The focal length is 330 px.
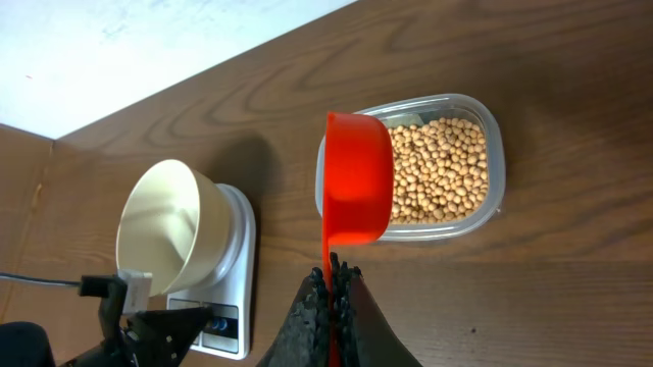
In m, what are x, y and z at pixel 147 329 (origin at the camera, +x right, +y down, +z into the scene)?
(-0.188, 0.159, 0.352)

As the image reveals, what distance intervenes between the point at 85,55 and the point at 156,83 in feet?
0.401

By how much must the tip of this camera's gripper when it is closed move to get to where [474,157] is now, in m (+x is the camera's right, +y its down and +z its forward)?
(0.122, -0.054, 0.170)

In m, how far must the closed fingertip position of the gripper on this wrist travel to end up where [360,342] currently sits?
0.035

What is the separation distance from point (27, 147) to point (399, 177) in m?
1.101

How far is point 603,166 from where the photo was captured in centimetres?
26.2

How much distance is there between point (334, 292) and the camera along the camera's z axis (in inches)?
3.26

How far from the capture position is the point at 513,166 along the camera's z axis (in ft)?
0.974

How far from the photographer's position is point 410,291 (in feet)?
1.043

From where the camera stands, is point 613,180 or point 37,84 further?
point 37,84

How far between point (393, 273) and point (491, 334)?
0.097m

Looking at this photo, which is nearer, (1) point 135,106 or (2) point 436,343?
(2) point 436,343

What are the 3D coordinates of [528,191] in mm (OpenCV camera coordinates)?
(178, 8, 286)

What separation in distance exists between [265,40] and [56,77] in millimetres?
462

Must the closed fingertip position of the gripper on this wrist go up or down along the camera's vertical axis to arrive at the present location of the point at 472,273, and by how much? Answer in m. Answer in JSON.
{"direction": "down", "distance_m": 0.047}

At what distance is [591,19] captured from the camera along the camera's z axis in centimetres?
29.4

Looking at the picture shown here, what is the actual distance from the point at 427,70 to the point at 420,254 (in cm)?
20.2

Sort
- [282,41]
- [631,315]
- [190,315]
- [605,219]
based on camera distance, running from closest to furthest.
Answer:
1. [631,315]
2. [605,219]
3. [190,315]
4. [282,41]

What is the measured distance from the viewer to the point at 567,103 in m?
0.287

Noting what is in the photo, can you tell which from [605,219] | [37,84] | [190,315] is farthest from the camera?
[37,84]

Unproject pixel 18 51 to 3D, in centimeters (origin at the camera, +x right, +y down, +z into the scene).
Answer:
(-54.5, -23.4, 58.9)

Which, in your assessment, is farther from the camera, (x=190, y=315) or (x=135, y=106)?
(x=135, y=106)

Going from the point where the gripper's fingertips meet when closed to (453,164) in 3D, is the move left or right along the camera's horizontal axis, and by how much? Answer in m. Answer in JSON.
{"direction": "right", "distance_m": 0.108}

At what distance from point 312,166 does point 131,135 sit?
19.92 inches

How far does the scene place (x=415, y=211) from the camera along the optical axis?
28.0cm

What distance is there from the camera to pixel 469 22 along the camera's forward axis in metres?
0.357

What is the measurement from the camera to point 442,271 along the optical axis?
307mm
